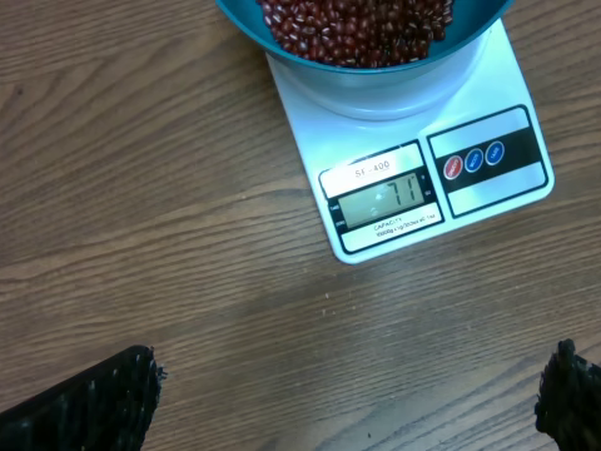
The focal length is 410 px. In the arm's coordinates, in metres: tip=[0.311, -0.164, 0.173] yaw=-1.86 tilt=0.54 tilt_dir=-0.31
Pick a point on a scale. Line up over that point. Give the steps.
Scale: pixel (425, 176)
Spot straight below the gripper: (351, 300)
Gap right in the image ≈ 0.046 m
Gap up in the image ≈ 0.080 m
Image right, in the arm's axes = (cos(yaw), sin(yaw)) = (cos(-1.86), sin(-1.86)) = (-0.285, -0.958)
Image up, in the arm's axes = (-sin(yaw), cos(yaw)) = (0.958, -0.285)
Move = gap right · image right + gap up · image up = 0.046 · (-0.285, -0.958) + 0.080 · (0.958, -0.285) = (0.064, -0.067) m
Target = tip + move = (0.311, -0.164) + (0.064, -0.067) = (0.375, -0.231) m
Distance to move = √(0.064² + (-0.067)²) = 0.093 m
Lined up to begin with (within 0.02 m)? 0.093 ≥ 0.02, so no
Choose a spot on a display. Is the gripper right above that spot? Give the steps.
Display: pixel (386, 199)
Spot straight below the gripper: (351, 300)
Gap right in the image ≈ 0.021 m
Gap up in the image ≈ 0.065 m
Image right, in the arm's axes = (cos(yaw), sin(yaw)) = (cos(-1.86), sin(-1.86)) = (-0.285, -0.958)
Image up, in the arm's axes = (-sin(yaw), cos(yaw)) = (0.958, -0.285)
Move = gap right · image right + gap up · image up = 0.021 · (-0.285, -0.958) + 0.065 · (0.958, -0.285) = (0.056, -0.039) m
Target = tip + move = (0.311, -0.164) + (0.056, -0.039) = (0.367, -0.203) m
Distance to move = √(0.056² + (-0.039)²) = 0.068 m
Lined up (within 0.02 m)? 0.068 ≥ 0.02, so no
